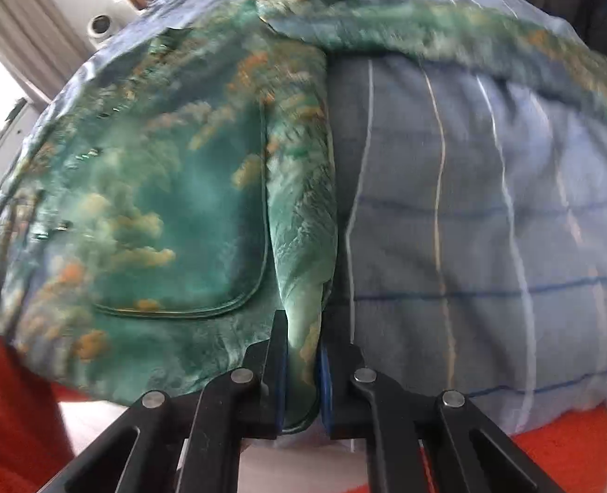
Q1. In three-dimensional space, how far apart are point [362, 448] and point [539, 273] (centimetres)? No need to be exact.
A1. 12 centimeters

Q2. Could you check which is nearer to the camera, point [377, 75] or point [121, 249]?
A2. point [121, 249]

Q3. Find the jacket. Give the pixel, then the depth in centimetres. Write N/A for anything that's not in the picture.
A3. [157, 205], 17 centimeters

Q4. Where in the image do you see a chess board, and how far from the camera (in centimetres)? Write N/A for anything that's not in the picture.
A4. N/A

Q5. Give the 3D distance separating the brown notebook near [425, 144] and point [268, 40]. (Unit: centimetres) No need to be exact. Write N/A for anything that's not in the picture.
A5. N/A

